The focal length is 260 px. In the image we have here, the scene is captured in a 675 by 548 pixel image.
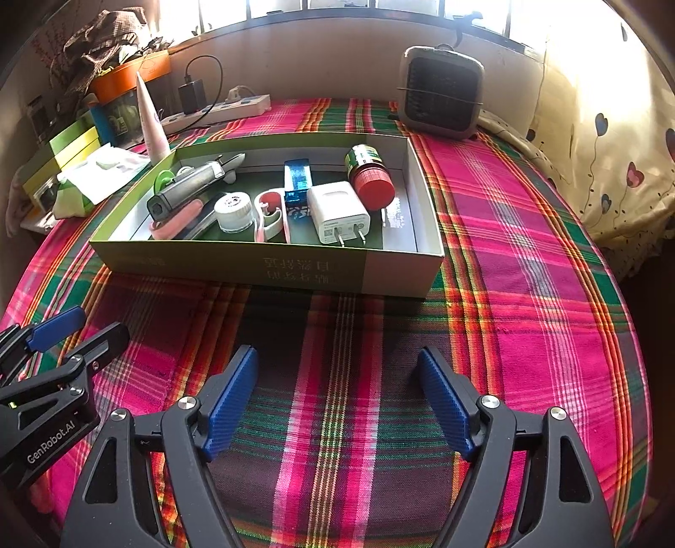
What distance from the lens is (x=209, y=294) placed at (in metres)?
0.14

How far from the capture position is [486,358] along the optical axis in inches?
4.64

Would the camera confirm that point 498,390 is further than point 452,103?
No

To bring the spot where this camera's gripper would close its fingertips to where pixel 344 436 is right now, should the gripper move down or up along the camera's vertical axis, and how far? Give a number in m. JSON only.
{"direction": "down", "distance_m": 0.030}

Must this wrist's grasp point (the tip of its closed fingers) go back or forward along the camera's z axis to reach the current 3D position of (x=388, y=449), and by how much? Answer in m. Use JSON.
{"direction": "back", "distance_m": 0.035}

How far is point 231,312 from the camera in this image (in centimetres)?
13.7

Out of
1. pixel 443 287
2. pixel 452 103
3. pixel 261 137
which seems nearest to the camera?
pixel 443 287

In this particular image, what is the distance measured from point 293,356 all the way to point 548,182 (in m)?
0.39

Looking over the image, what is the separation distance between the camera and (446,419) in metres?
0.08

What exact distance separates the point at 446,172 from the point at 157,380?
0.30m

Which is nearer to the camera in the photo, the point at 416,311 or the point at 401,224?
the point at 416,311

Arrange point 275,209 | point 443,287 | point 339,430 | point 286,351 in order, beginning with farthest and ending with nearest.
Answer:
point 275,209, point 443,287, point 286,351, point 339,430

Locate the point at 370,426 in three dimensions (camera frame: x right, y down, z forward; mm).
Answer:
(15, 63, 102)

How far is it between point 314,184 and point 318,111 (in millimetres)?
262

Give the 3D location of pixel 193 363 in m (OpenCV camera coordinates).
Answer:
(-0.075, 0.043, 0.118)

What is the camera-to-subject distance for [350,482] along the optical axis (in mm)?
86

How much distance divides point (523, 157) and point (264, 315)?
442mm

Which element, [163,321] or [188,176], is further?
[188,176]

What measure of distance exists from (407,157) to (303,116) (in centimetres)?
24.4

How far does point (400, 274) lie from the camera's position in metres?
0.13

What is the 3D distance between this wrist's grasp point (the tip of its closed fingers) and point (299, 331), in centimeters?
2.3

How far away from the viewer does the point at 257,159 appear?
224 millimetres

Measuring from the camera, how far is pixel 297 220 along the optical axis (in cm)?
18.1

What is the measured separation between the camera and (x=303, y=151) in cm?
21.7

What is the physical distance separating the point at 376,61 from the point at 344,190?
17.55 inches

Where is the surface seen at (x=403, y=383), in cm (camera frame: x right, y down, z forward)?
(3.2, 4.7, 11.4)

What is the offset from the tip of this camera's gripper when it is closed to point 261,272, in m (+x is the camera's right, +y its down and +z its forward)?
(-0.041, -0.042, 0.006)
